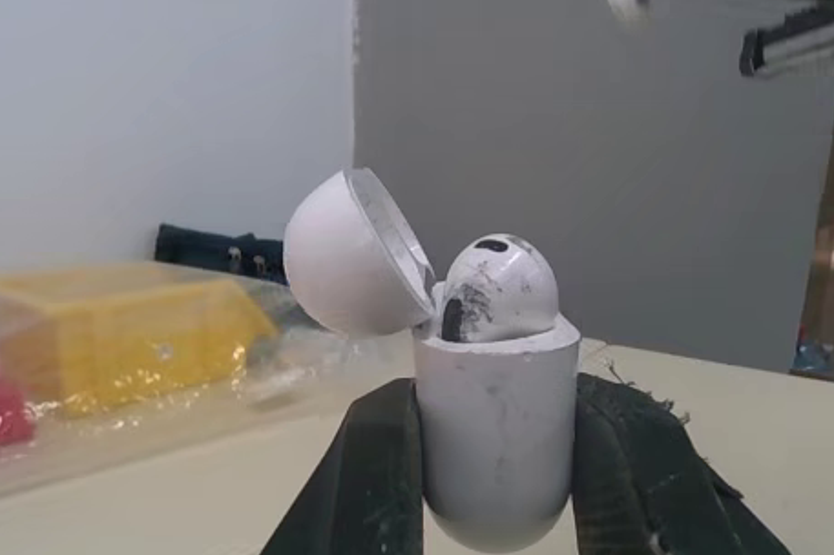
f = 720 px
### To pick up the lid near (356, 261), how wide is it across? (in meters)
The lid near (356, 261): about 0.016 meters.

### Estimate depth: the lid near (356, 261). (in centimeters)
Somewhere near 8.2 centimeters.

